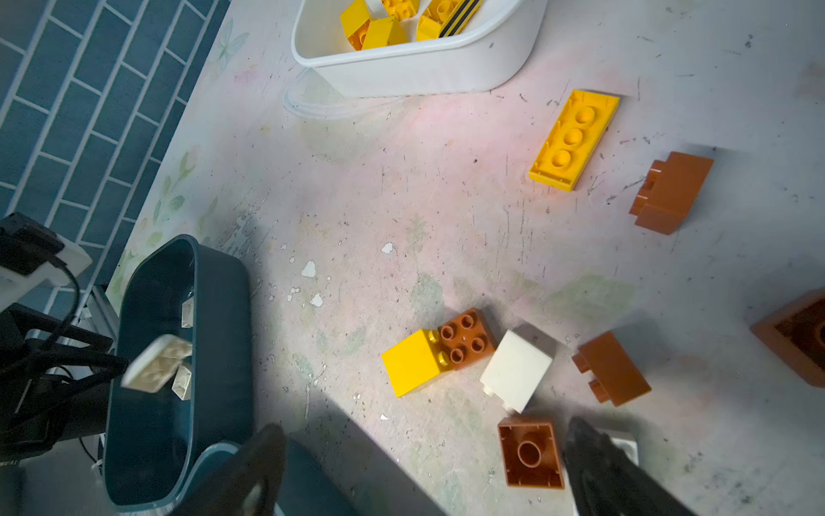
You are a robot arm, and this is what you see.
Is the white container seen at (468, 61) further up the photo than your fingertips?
Yes.
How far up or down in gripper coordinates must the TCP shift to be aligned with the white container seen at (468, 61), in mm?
For the arm to point straight at the white container seen at (468, 61), its up/down shift in the tool frame is 120 mm up.
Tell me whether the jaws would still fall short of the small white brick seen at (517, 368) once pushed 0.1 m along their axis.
No
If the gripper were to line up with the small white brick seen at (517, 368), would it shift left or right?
Right for the small white brick seen at (517, 368).
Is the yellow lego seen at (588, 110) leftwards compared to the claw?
No
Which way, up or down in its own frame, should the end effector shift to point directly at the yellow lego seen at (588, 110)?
For pointing at the yellow lego seen at (588, 110), the required vertical shift in gripper coordinates is up.
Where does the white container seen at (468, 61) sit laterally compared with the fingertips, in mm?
41 mm to the right, approximately.
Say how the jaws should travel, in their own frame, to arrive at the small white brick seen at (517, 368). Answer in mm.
Move the gripper 66 mm to the right, 52 mm down and 80 mm forward.
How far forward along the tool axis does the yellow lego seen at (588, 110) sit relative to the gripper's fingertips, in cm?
Close to 16.6 cm.
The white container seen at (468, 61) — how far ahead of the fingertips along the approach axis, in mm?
Around 201 mm forward.
